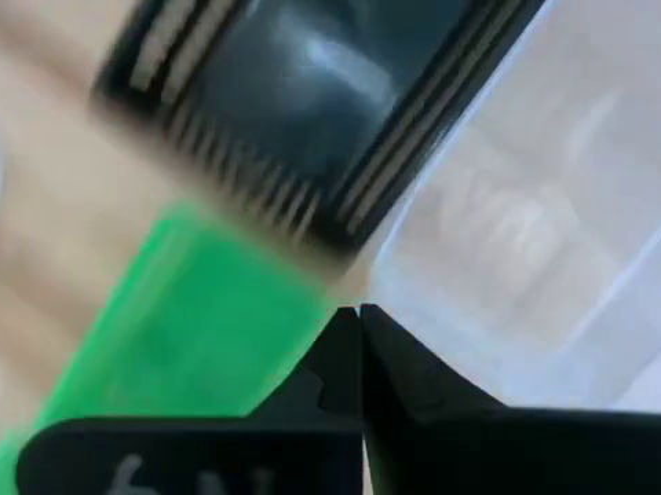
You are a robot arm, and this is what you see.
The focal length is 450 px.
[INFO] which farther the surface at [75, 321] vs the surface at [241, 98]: the surface at [75, 321]
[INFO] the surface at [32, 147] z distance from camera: 25.0 centimetres
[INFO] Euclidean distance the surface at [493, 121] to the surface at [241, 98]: 12.0 centimetres
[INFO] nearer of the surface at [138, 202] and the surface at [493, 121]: the surface at [493, 121]
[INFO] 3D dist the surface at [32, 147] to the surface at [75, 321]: 10.9 centimetres
